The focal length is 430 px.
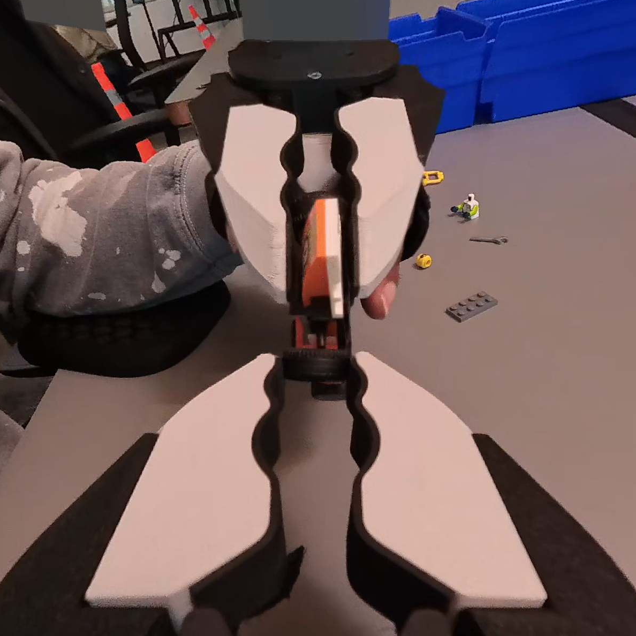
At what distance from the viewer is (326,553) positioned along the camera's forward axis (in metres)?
0.187

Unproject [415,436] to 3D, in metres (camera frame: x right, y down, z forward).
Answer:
(0.021, 0.026, 0.091)

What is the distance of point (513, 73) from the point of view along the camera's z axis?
563 millimetres

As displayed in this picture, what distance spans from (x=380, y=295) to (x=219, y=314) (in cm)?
21.3

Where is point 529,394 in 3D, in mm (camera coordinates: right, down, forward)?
(120, 45, 242)

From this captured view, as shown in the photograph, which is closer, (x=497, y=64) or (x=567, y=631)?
(x=567, y=631)

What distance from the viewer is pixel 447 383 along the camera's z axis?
0.850 ft

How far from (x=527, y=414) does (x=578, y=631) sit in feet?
0.639

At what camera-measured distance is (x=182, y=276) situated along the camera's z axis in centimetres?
32.9

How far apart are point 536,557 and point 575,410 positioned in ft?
0.638

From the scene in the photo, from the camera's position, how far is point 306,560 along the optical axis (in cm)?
18.5

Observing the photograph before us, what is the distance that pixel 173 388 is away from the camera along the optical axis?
0.298 metres

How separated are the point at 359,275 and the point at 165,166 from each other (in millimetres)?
228

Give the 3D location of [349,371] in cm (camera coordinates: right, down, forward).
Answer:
(0.9, 1.7, 12.7)

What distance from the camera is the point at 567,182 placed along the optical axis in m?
0.436

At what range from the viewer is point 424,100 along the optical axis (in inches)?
7.26

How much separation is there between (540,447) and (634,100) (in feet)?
1.797

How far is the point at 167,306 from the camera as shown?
35.5 cm

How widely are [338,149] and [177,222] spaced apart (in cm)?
16.4
